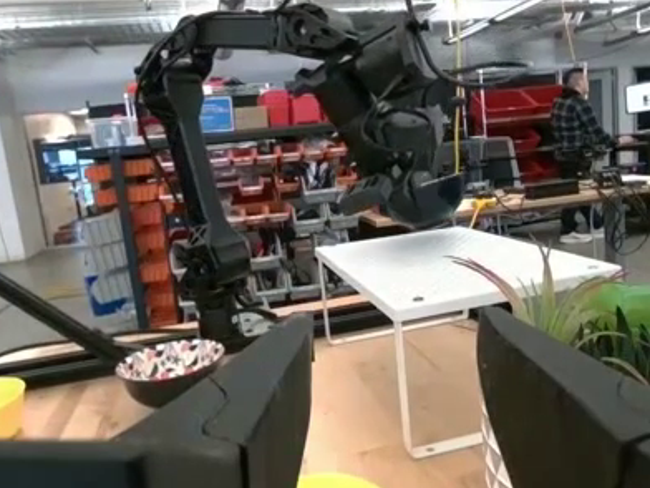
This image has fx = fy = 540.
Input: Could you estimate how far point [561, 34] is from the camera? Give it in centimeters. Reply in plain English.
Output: Roughly 493 centimeters from the viewpoint.
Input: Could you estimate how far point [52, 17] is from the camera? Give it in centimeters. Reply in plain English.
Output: Roughly 429 centimeters from the viewpoint.
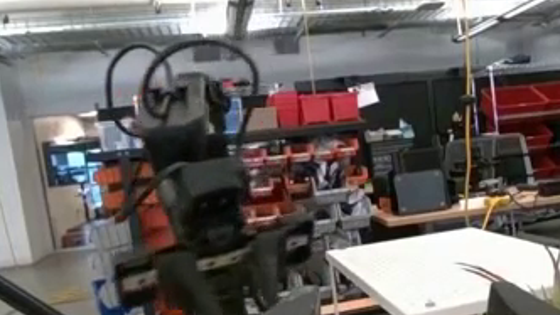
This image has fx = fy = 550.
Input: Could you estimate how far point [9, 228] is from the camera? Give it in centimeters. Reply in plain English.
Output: Roughly 502 centimeters from the viewpoint.
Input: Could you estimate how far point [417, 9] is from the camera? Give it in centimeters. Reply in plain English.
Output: Roughly 475 centimeters from the viewpoint.
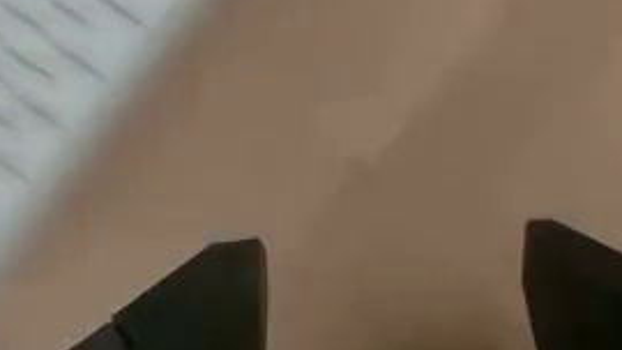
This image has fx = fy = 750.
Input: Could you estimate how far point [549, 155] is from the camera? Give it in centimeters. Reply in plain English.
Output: Roughly 31 centimeters from the viewpoint.
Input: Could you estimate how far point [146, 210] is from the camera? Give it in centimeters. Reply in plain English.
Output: Roughly 32 centimeters from the viewpoint.
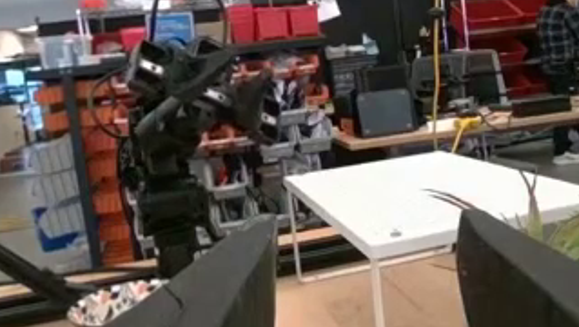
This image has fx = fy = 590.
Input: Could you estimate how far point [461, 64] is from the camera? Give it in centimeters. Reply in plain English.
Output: Roughly 293 centimeters from the viewpoint.
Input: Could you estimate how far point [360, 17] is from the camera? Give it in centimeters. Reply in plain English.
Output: Roughly 449 centimeters from the viewpoint.
